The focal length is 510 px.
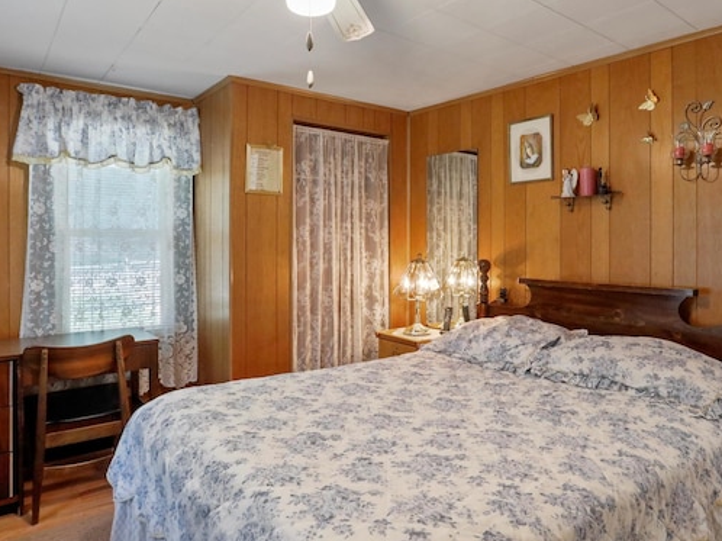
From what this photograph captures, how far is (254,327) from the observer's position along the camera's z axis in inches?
130

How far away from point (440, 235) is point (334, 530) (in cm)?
281

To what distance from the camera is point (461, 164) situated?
357 cm

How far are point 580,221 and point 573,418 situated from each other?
1431 mm

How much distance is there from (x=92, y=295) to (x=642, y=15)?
135 inches

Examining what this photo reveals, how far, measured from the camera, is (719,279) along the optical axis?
2382mm

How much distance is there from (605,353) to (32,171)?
3.31m

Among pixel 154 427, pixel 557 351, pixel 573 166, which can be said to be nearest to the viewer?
pixel 154 427

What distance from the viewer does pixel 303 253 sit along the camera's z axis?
355 cm

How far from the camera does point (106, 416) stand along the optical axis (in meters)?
2.72

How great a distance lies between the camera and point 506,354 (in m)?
2.60

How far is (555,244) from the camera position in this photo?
3041 millimetres

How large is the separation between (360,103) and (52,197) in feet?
6.99

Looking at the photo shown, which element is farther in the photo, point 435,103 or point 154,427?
point 435,103

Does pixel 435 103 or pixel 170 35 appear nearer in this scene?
pixel 170 35

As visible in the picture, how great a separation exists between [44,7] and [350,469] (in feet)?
7.48

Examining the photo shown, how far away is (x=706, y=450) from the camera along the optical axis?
1.69m

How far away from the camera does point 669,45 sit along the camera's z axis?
2.48m

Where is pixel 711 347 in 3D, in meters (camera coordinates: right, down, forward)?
(1.61, 0.35, 2.34)

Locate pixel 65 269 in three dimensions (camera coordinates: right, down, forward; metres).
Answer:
(-1.83, -0.01, 3.19)

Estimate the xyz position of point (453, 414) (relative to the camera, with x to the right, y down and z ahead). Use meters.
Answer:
(0.35, 0.54, 1.93)

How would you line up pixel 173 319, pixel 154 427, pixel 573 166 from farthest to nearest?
pixel 173 319
pixel 573 166
pixel 154 427
